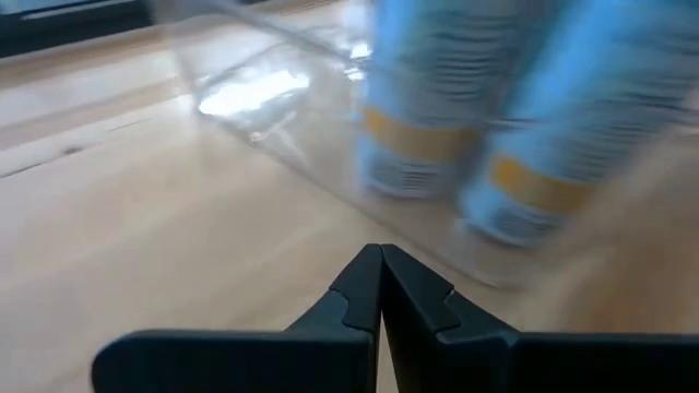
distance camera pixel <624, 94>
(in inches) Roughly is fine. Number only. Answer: 4
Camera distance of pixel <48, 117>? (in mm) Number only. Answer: 205
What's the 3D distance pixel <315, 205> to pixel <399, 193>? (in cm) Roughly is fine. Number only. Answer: 4
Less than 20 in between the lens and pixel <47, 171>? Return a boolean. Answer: True
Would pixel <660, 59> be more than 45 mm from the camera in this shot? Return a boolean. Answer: True
